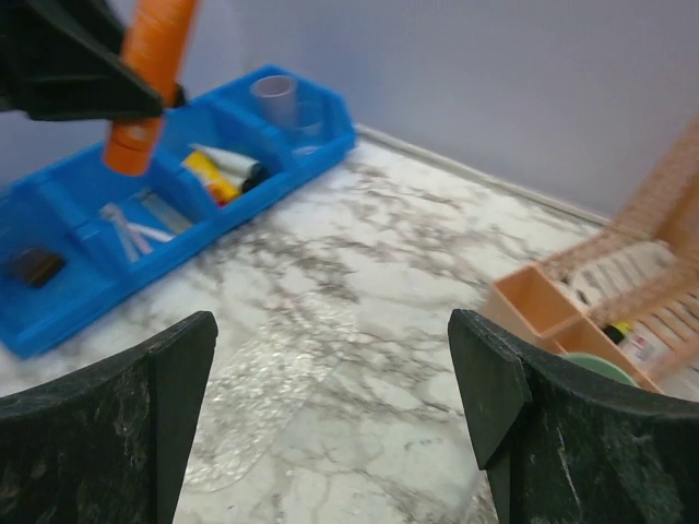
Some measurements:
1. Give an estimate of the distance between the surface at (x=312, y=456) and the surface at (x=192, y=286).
30.8 cm
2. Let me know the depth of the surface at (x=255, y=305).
60.4 cm
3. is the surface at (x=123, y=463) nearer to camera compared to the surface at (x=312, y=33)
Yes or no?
Yes
